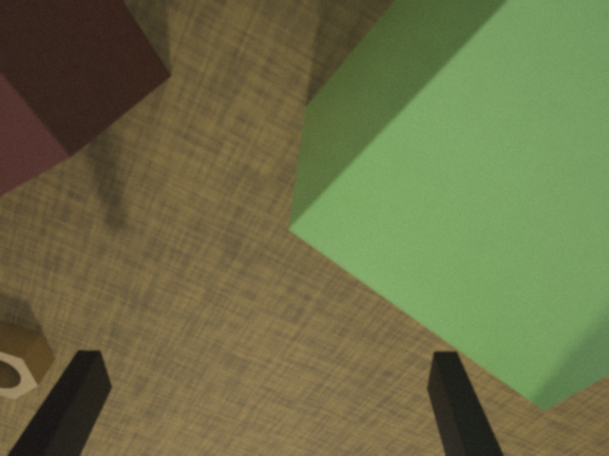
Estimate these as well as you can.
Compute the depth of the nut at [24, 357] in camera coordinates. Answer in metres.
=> 0.128
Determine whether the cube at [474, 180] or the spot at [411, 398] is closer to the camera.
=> cube at [474, 180]
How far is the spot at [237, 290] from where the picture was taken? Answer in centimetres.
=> 12.4
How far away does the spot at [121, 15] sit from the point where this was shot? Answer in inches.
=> 3.3
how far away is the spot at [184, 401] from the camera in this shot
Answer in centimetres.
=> 14.9
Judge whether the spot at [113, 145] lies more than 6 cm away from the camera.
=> Yes
